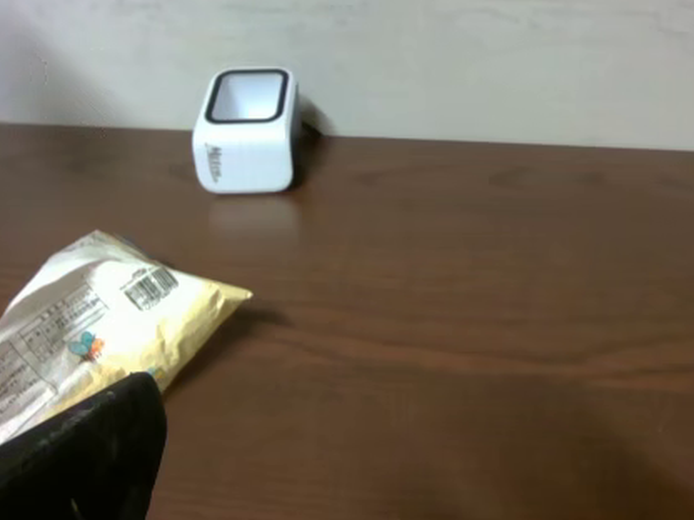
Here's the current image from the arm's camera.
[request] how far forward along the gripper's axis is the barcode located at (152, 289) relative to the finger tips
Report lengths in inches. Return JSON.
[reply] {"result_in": 7.6}
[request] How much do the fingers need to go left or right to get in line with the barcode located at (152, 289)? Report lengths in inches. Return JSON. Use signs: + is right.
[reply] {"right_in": -6.3}
